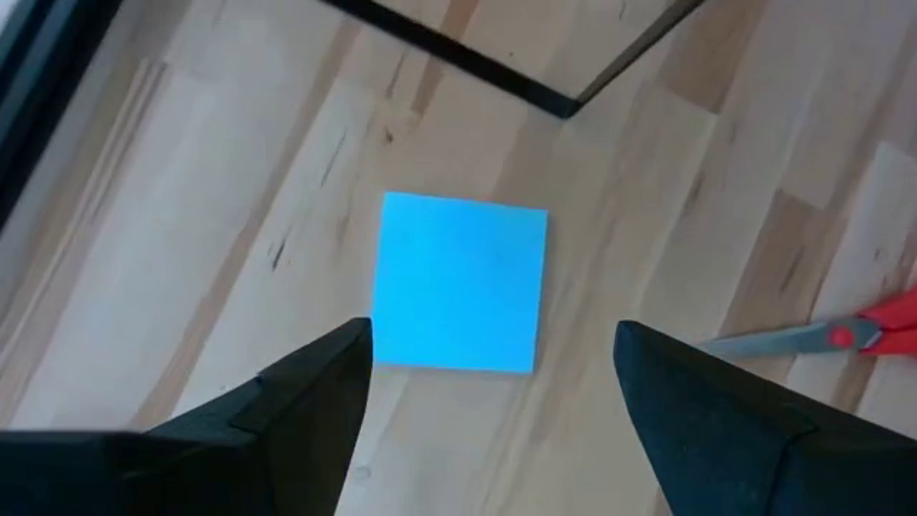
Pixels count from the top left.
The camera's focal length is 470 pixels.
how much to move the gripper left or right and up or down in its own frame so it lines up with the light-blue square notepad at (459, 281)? You'd move 12 millimeters to the left and 28 millimeters down.
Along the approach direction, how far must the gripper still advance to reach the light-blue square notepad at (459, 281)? About 106 millimeters, forward only.
